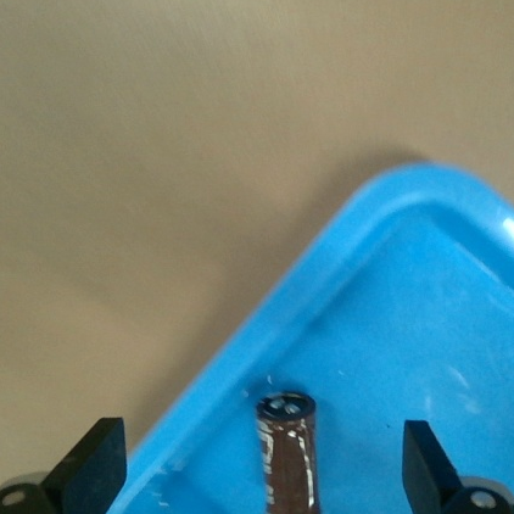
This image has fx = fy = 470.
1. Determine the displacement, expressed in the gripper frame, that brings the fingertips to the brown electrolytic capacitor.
Right: 9 millimetres, then down: 33 millimetres, then forward: 49 millimetres
